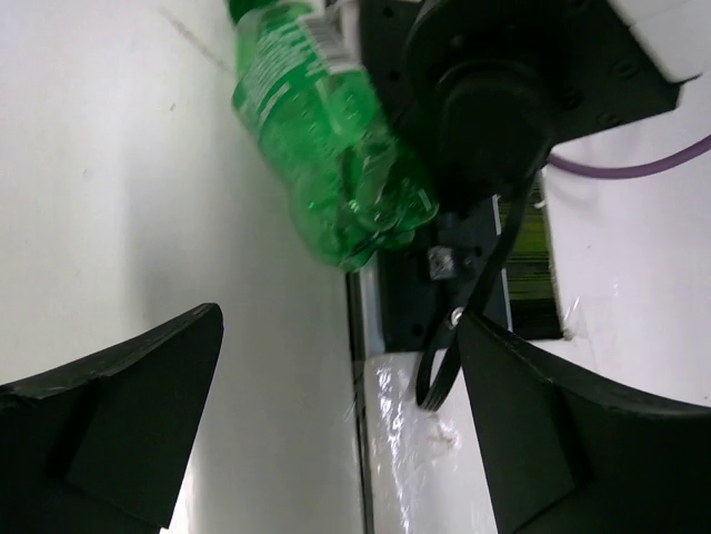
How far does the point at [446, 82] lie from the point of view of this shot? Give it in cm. Looks like 13.4 centimeters.
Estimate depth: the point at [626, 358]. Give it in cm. 26.9 centimeters, roughly.
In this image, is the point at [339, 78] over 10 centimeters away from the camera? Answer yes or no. Yes.
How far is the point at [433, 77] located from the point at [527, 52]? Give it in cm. Approximately 3.0 centimeters.
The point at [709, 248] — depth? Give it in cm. Estimated at 30.6 centimeters.
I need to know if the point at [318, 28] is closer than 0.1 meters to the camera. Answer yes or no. No.
